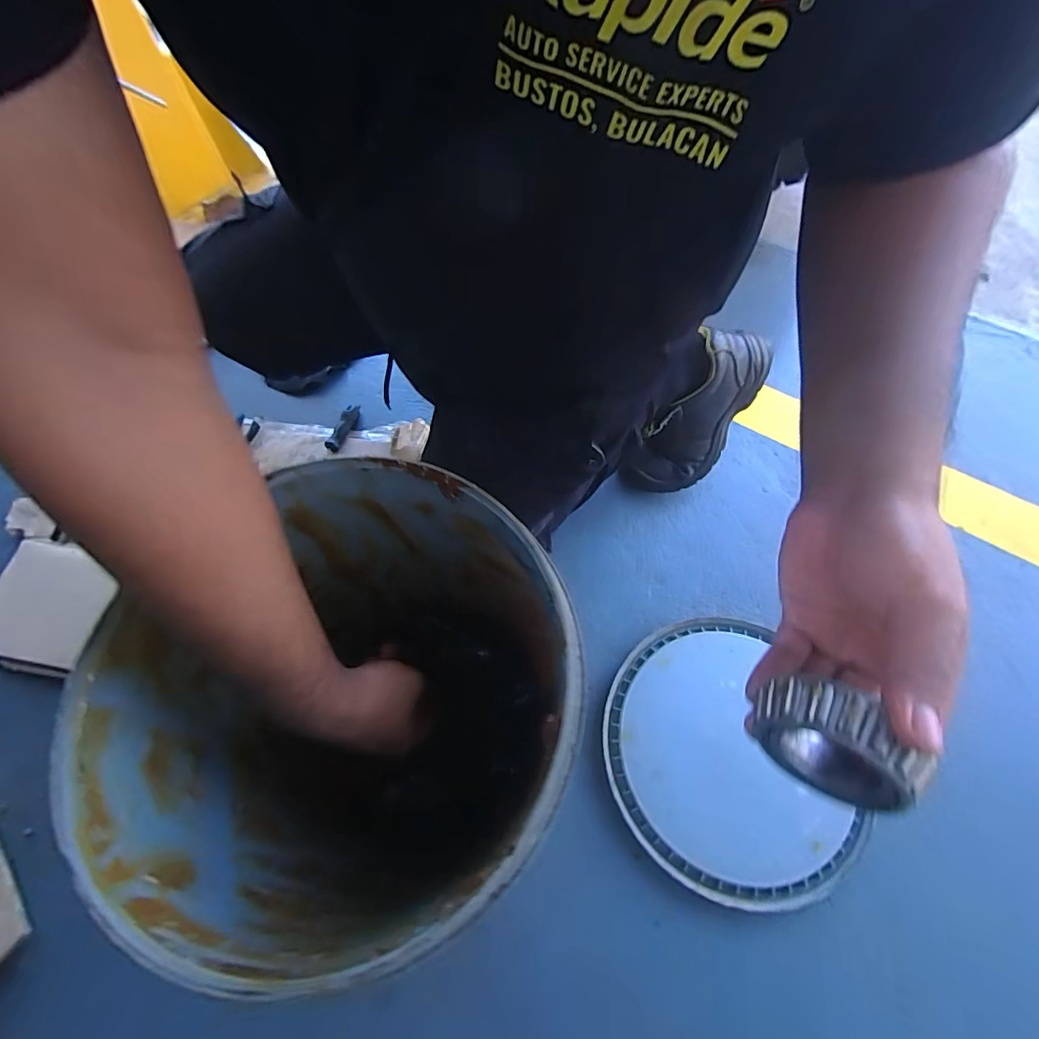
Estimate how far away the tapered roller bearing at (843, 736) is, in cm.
22.3
